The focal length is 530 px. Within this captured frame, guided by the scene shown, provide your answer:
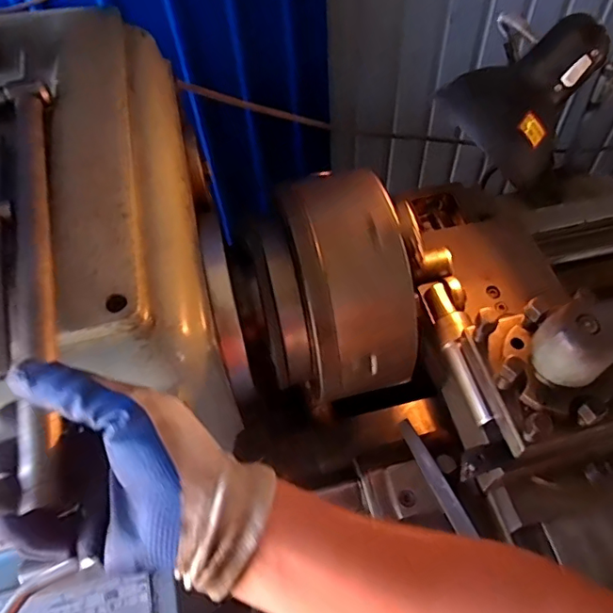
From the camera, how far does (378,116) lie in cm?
148.3

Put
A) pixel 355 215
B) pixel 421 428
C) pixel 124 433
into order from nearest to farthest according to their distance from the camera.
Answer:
pixel 124 433 < pixel 355 215 < pixel 421 428

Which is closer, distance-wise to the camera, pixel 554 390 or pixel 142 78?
pixel 554 390

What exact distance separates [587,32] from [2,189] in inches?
20.22

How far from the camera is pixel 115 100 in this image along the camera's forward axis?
21.36 inches

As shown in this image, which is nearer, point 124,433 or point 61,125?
point 124,433

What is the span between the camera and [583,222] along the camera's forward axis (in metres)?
0.862

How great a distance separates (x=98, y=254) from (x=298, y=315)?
0.608 ft

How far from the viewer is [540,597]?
27.5 centimetres

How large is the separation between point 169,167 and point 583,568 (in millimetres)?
593

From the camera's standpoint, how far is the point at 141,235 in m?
0.449

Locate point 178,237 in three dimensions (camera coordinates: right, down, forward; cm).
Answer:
(-11.4, -6.2, 48.3)

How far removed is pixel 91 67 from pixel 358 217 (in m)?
0.322

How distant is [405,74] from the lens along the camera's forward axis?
1401 millimetres

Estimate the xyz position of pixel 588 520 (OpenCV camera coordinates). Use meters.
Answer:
(0.306, 0.231, 0.554)

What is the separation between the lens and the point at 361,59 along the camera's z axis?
1.370 metres

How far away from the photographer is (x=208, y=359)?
0.449 metres

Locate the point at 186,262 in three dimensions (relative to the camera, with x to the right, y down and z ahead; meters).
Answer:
(-0.105, -0.039, 0.475)

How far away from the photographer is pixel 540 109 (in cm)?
48.1

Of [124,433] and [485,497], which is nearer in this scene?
[124,433]

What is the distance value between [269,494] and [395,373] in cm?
27.4

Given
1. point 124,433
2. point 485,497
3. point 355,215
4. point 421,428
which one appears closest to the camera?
point 124,433
